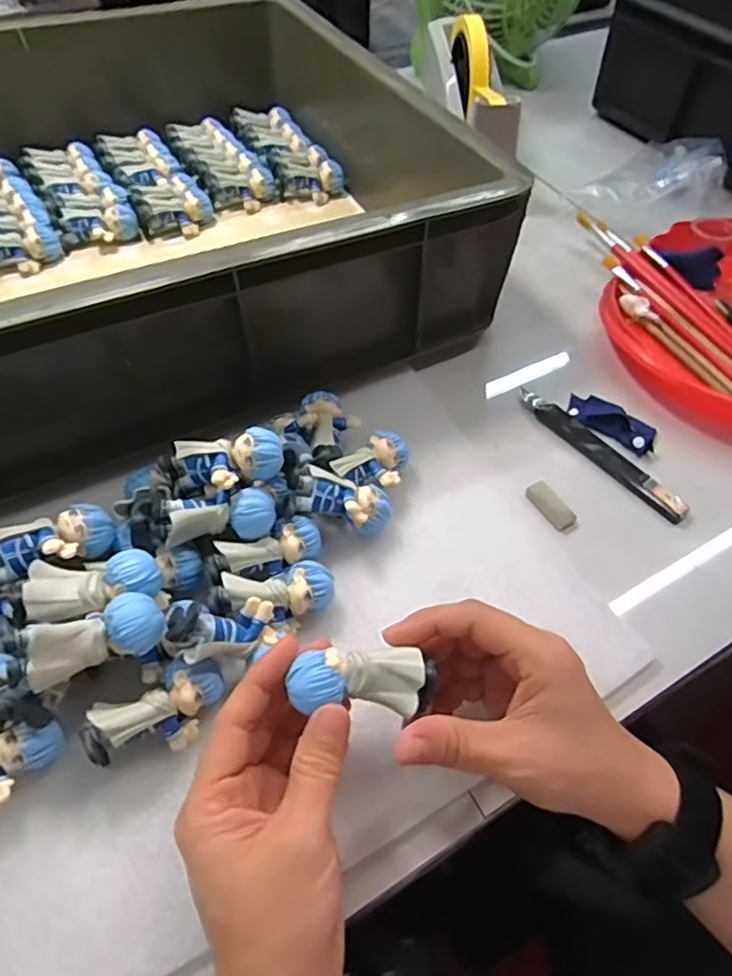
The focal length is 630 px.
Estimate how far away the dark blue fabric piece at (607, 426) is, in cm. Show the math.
Edge pixels: (569, 398), (654, 445)
True size ≈ 6.8 cm
Size in pixels = √((654 - 569)² + (445 - 398)²) = 97 px
Depth = focal length · true size / size in pixels = 630 · 6.8 / 97 = 44.2 cm
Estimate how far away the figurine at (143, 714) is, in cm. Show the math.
Edge pixels: (86, 754), (225, 682)
True size ≈ 7.3 cm
Size in pixels = √((225 - 86)² + (754 - 682)²) = 157 px
Depth = focal length · true size / size in pixels = 630 · 7.3 / 157 = 29.3 cm
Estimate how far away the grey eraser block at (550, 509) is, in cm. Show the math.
Edge pixels: (530, 484), (571, 528)
True size ≈ 3.8 cm
Size in pixels = √((571 - 530)² + (528 - 484)²) = 60 px
Depth = focal length · true size / size in pixels = 630 · 3.8 / 60 = 39.9 cm
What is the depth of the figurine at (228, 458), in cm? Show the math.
Edge pixels: (160, 474), (283, 450)
True size ≈ 6.8 cm
Size in pixels = √((283 - 160)² + (474 - 450)²) = 125 px
Depth = focal length · true size / size in pixels = 630 · 6.8 / 125 = 34.3 cm
